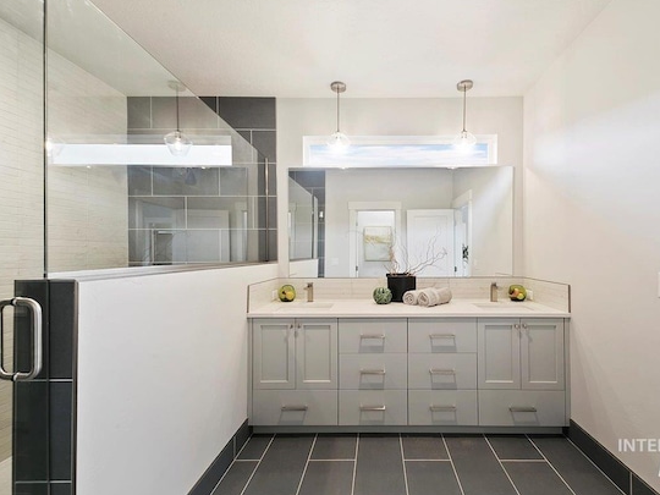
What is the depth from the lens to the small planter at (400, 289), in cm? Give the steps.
Edge pixels: (387, 286), (416, 286)
Actual span across the view ~ 23.2 cm
Span in pixels = 416 - 387 = 29 px
Focal length ~ 320 px
Depth = focal length * actual span / span in pixels = 320 * 23.2 / 29 = 256.0 cm
